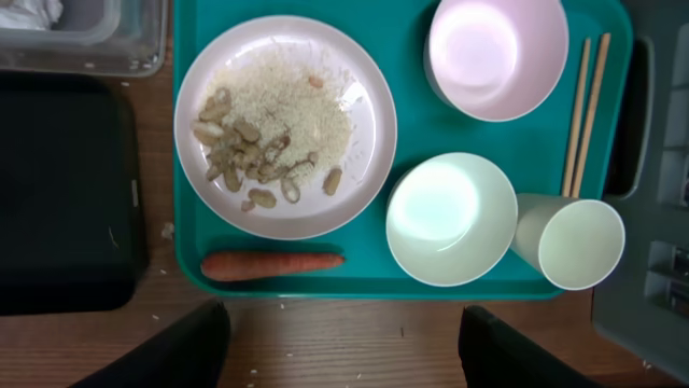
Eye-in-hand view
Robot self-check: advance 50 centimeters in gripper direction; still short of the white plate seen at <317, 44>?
No.
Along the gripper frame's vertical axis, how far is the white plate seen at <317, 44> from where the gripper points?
Up: 5.6 centimeters.
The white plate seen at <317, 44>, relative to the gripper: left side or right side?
Left.
